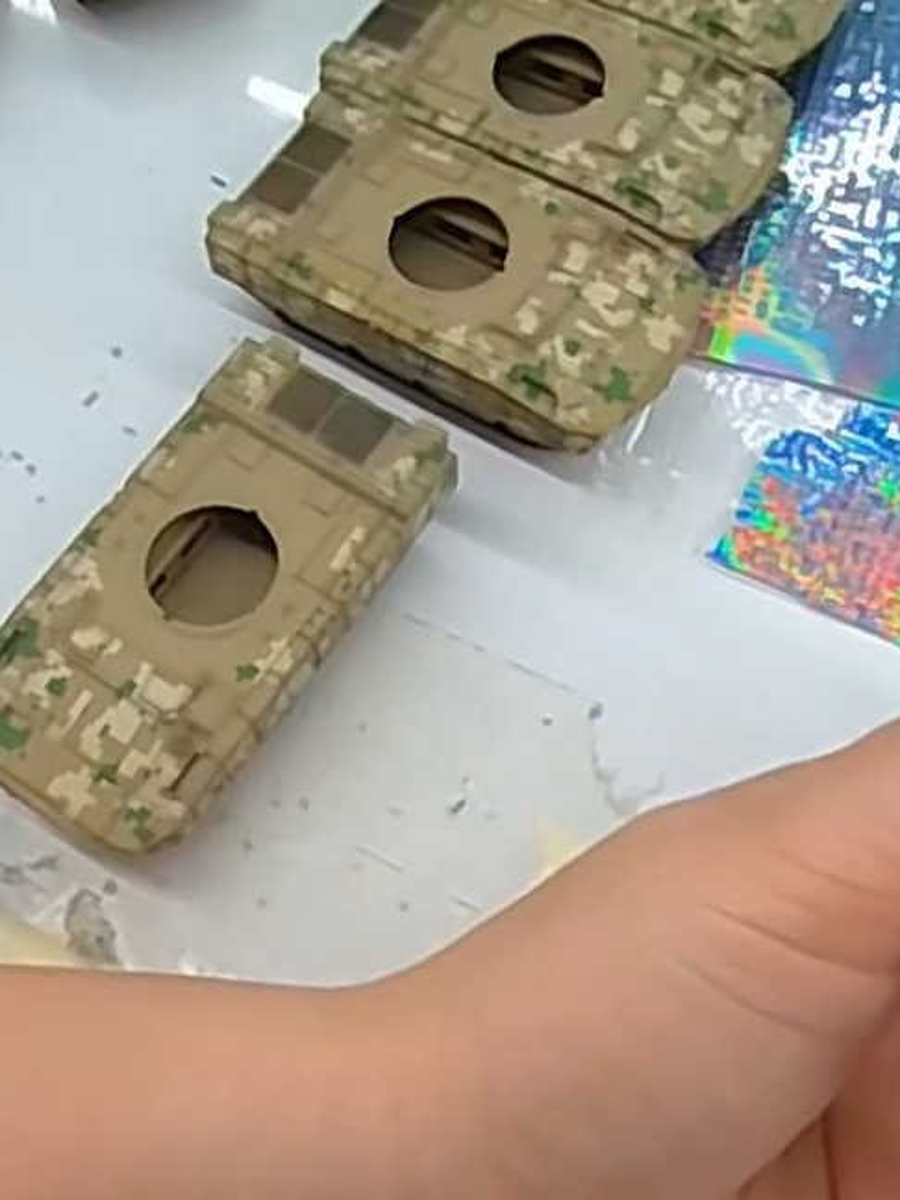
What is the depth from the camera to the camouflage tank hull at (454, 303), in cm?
29.2
